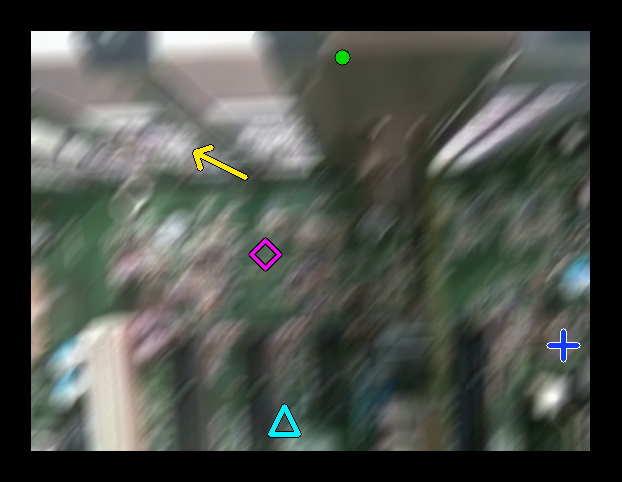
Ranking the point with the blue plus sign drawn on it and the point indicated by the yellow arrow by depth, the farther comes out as the point with the blue plus sign drawn on it.
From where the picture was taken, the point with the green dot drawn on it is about 7.3 cm away.
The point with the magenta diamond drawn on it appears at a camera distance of 18.0 cm.
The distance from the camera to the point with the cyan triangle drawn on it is 17.8 cm.
